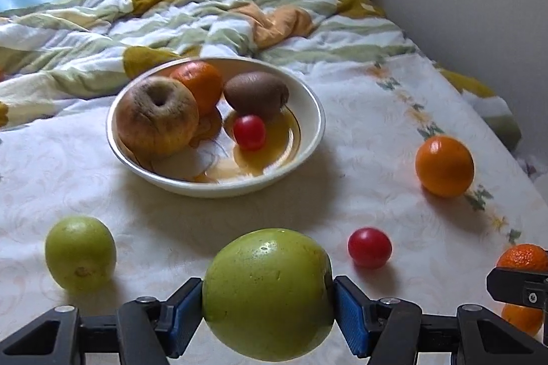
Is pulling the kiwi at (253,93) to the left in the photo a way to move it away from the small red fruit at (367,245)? Yes
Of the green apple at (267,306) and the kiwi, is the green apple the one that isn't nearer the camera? No
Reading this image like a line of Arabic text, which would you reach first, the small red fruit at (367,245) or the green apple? The small red fruit
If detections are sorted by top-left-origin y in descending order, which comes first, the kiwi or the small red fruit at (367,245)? The small red fruit
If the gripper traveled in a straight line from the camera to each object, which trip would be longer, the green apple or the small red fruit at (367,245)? The small red fruit
